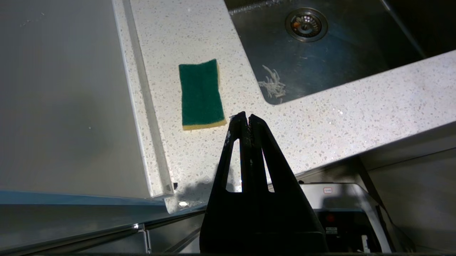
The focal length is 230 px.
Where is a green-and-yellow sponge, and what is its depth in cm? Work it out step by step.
Position in the image: (201, 94)
Opposite edges: (181, 98), (219, 92)
Size in the image = √((219 − 181)² + (98 − 92)²) = 38 px
Real size ≈ 5.4 cm
Depth = focal length × real size ÷ size in the image = 230 × 5.4 ÷ 38 = 32.7 cm
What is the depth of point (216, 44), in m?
0.362
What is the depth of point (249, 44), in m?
0.616
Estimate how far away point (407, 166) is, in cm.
79.6
